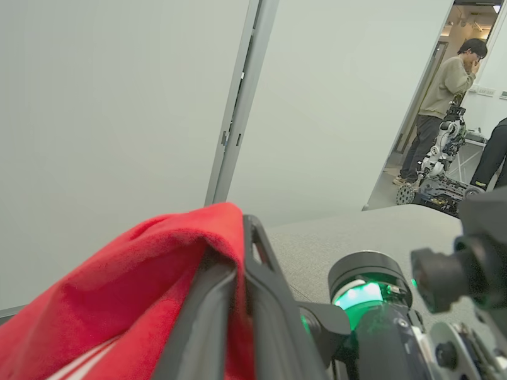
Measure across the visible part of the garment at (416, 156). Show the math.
Real size ≈ 60.1 cm
Edge pixels: (409, 181), (430, 116)
Size in pixels = sqrt((430 - 409)^2 + (181 - 116)^2) = 68 px
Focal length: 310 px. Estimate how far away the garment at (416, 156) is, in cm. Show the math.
Distance from the camera = focal length * real size / size in pixels = 310 * 60.1 / 68 = 274.0 cm
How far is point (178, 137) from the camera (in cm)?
71.6
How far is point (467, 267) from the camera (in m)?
0.087
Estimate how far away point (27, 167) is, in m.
0.542
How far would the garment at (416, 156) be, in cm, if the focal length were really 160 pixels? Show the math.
Distance from the camera = focal length * real size / size in pixels = 160 * 60.1 / 68 = 141.4 cm
